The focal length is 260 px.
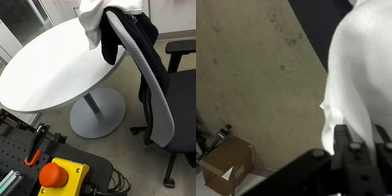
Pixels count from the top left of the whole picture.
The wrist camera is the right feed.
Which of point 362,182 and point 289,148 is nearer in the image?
point 362,182

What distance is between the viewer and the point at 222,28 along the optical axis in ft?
5.659

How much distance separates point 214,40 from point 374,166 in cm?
184.7

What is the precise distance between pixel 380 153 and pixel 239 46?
1.683 m

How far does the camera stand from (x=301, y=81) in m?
1.572

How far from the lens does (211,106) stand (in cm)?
226.2

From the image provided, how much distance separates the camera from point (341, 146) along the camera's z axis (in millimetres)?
138

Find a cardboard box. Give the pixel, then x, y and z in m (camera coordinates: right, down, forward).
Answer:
(229,152), at (-0.522, 0.444, 2.157)

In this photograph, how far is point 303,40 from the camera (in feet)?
4.711

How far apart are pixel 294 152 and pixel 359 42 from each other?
71.39 inches

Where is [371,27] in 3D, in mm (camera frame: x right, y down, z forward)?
(55, -49, 183)

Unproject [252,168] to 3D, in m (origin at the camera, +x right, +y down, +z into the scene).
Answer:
(-0.357, 0.623, 2.301)

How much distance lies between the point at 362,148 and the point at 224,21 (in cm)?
170.4

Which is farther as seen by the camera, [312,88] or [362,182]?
[312,88]

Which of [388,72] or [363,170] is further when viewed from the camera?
[388,72]

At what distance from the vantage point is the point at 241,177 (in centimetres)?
216.9

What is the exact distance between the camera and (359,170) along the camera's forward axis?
0.101 m

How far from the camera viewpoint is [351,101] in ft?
0.537
